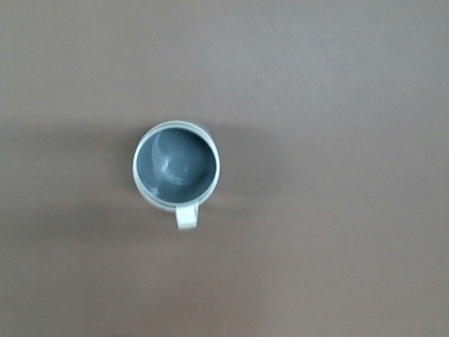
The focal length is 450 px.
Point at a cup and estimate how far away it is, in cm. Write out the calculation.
Position in the image: (176, 157)
Edges: (156, 206), (197, 124)
Size in pixels = sqrt((197 - 156)^2 + (206 - 124)^2) = 92 px
Physical size: about 9.2 cm
Distance from the camera = focal length * physical size / size in pixels = 450 * 9.2 / 92 = 45.0 cm
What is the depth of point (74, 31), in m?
0.484
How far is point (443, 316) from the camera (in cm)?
54.9
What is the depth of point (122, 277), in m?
0.542
